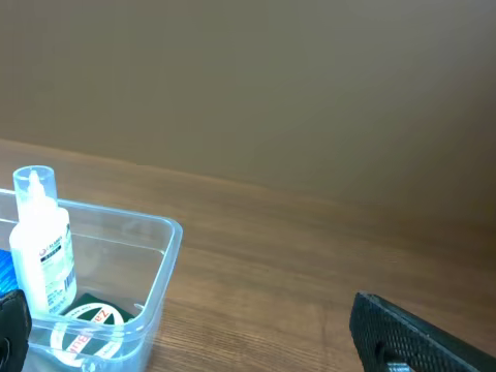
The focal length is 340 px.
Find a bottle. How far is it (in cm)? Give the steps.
Location: (40, 237)
Edge pixels: (10, 243), (70, 236)
Size in the image = sqrt((70 - 10)^2 + (243 - 236)^2) = 60 px
Actual size: about 4.7 cm
Depth = focal length * actual size / size in the image = 340 * 4.7 / 60 = 26.6 cm
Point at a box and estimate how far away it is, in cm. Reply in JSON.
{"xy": [125, 241], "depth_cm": 31.9}
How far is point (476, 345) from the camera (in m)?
0.33
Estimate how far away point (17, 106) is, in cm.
65.4
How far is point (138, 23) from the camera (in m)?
0.53
